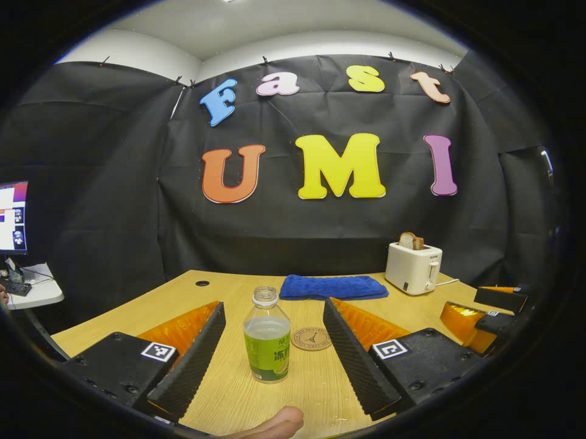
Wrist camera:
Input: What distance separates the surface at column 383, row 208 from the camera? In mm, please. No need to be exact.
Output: 655 mm.
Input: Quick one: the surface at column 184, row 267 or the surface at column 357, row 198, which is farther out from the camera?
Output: The surface at column 184, row 267.
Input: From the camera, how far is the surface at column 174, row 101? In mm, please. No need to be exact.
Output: 804 mm.
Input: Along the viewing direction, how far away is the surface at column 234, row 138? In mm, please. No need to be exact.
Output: 773 mm.
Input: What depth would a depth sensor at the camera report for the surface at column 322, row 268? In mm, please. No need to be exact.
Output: 704 mm.
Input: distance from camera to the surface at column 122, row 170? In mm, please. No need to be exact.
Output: 590 mm.
